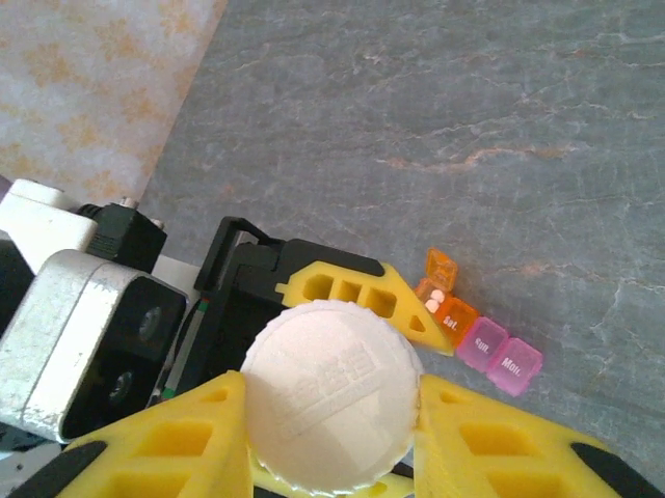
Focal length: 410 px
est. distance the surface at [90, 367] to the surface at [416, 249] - 0.328 m
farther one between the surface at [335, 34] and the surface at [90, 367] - The surface at [335, 34]
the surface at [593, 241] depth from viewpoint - 0.315 m
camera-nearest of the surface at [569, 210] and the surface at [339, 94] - The surface at [569, 210]
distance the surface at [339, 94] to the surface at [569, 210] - 0.272 m
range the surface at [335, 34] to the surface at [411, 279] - 0.306 m
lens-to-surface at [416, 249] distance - 0.391 m
